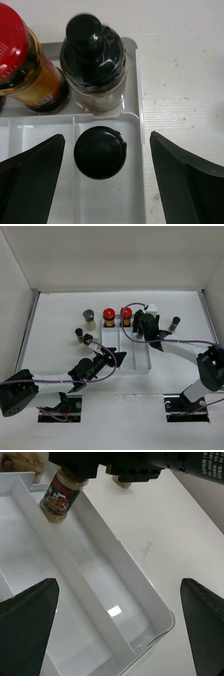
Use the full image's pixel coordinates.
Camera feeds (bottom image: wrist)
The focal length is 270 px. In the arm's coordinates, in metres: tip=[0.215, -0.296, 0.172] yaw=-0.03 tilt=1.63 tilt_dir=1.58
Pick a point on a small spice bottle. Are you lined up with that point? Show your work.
Small spice bottle: at (58, 497)
Spot straight below the gripper: (30, 671)
Offset right in the picture ≈ -0.030 m (measured parallel to the ground, though from here the point appears right of the landing spot)
Offset up in the picture ≈ 0.188 m
Picture right, in the arm's axes = (cos(yaw), sin(yaw)) = (cos(-0.03), sin(-0.03)) = (1.000, -0.030)
Picture up, in the arm's axes = (-sin(yaw), cos(yaw)) = (0.030, 1.000)
Move = offset right * picture right + offset up * picture up = -0.030 * (1.000, -0.030) + 0.188 * (0.030, 1.000) = (-0.024, 0.189) m
Goal = tip + move = (0.215, -0.296) + (-0.024, 0.189) = (0.191, -0.107) m
Length of the move = sqrt((-0.024)^2 + 0.189^2) = 0.191 m
Lined up (within 0.02 m)? 0.191 >= 0.02, so no
